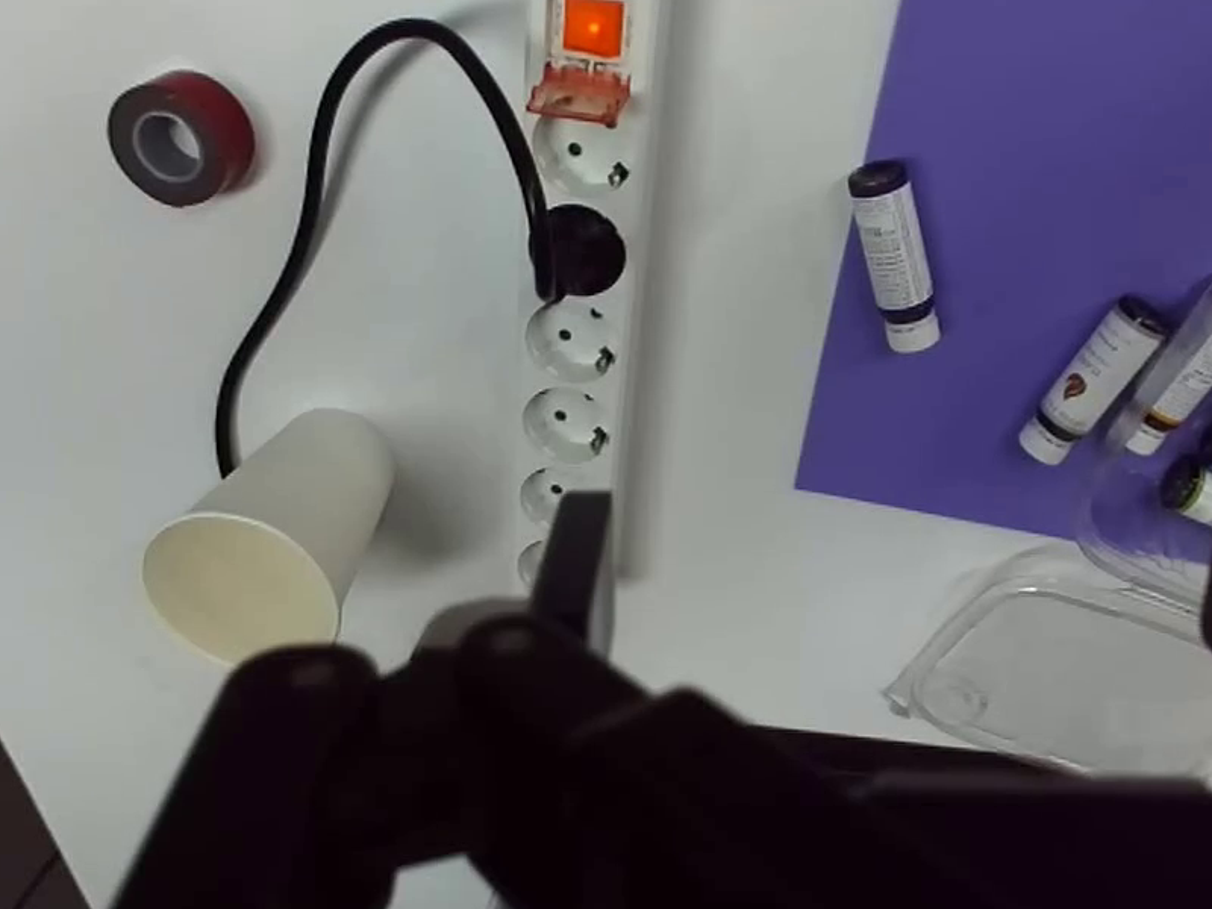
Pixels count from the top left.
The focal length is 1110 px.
Hooking the red tape roll near (179, 140) and towing it rightward across the picture would take it which way, away from the centre or toward the centre?
A) away from the centre
B) toward the centre
B) toward the centre
In a mirror-image copy of the picture, is the white power strip near (597, 359) farther right than the paper cup near (262, 544)?
A) no
B) yes
A) no
Reading this photo right to left, which comes first, the red tape roll near (179, 140) or the white power strip near (597, 359)?
A) the red tape roll
B) the white power strip
B) the white power strip
Which side of the image, right or left, is farther from the paper cup near (262, 544)?
A) right
B) left
A) right
